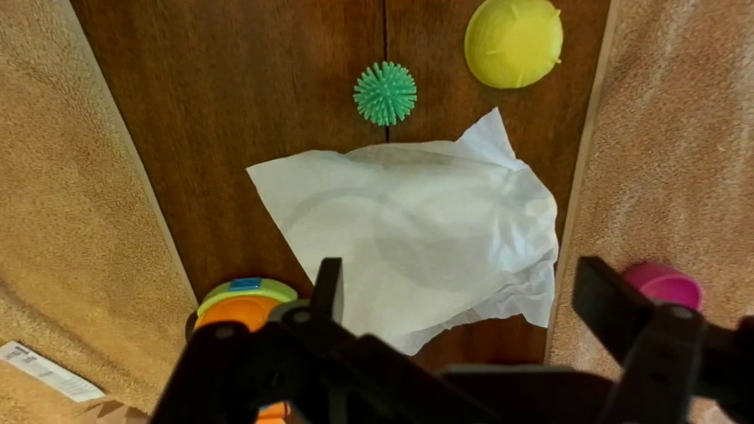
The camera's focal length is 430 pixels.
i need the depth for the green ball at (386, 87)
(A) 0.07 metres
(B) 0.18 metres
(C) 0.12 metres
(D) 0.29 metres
(D) 0.29 metres
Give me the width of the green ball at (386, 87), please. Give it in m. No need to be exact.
0.04 metres
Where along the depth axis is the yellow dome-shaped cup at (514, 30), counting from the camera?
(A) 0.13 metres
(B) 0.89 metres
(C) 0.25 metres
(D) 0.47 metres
(C) 0.25 metres
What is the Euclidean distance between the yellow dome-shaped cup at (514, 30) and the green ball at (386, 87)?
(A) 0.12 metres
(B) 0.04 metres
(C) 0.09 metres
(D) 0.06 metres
(C) 0.09 metres
